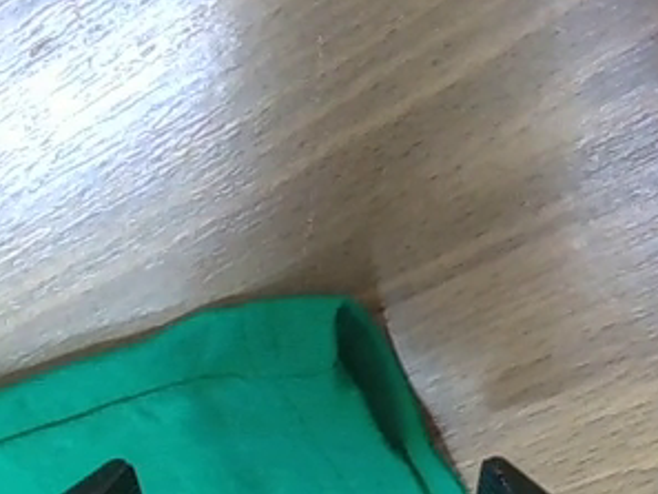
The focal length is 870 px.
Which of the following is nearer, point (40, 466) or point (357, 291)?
point (357, 291)

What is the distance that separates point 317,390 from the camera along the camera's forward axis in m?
0.161

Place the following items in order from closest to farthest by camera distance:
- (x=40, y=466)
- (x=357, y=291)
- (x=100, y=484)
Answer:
1. (x=100, y=484)
2. (x=357, y=291)
3. (x=40, y=466)

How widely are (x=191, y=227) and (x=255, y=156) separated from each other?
0.057 feet

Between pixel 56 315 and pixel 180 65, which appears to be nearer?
pixel 180 65

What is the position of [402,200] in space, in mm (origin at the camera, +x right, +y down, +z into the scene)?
(12, -7, 147)

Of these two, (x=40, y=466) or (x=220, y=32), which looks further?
(x=40, y=466)

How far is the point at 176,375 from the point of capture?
0.537 feet

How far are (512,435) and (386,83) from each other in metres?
0.069

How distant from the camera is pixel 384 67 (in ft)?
0.456

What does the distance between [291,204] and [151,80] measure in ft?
0.098

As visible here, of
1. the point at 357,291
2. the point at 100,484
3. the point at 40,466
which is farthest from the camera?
the point at 40,466

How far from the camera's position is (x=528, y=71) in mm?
137

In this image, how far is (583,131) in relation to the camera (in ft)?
0.456

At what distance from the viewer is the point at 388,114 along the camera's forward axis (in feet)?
0.464

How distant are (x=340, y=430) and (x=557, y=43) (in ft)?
0.259

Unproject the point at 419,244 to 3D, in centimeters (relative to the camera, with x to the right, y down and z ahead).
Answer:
(1.5, 0.0, 14.9)

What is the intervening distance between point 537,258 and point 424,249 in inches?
0.75

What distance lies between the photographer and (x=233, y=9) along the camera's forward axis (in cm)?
13.8

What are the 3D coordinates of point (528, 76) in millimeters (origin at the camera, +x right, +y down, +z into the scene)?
(30, -26, 137)

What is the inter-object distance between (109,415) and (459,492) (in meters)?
0.071

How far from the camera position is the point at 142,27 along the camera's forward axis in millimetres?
141

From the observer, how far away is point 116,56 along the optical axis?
0.143 metres
